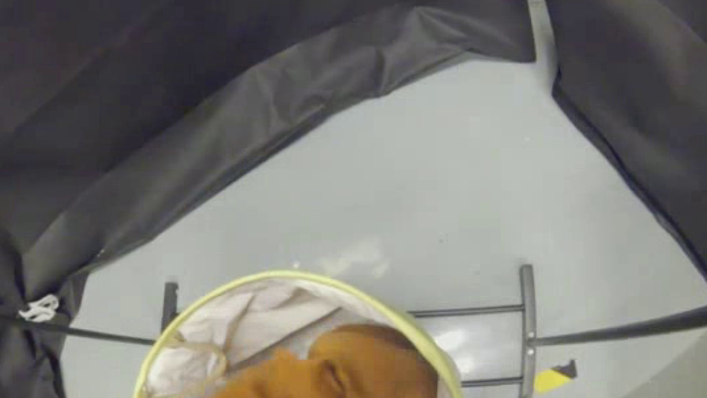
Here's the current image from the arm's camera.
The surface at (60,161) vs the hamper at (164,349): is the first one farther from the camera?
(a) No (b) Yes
b
